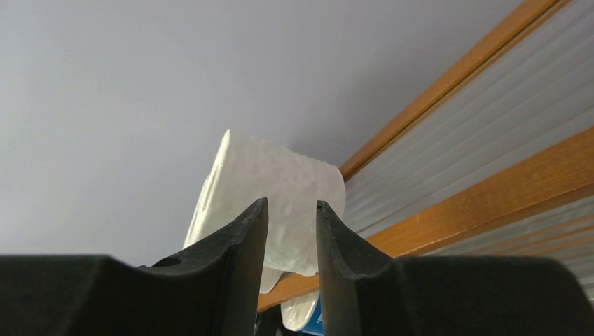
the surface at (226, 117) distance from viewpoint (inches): 14.6
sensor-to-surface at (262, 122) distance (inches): 14.6
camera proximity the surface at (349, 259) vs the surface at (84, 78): surface at (349, 259)
